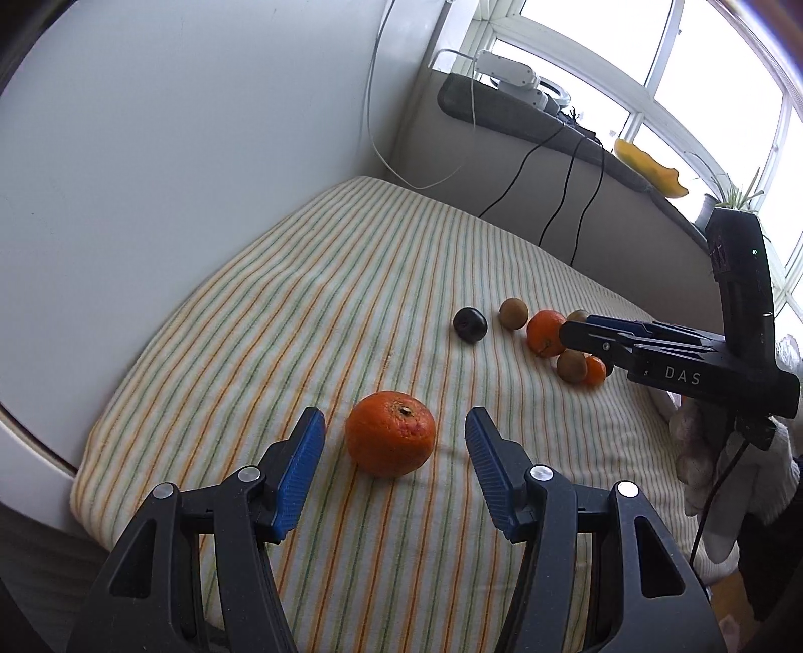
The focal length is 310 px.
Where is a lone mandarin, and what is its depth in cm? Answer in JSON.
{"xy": [390, 433], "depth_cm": 11.6}
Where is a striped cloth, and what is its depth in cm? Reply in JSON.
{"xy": [352, 282], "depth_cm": 22.4}
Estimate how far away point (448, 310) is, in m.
0.232
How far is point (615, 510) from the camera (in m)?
0.054
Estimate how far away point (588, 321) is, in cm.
20.9
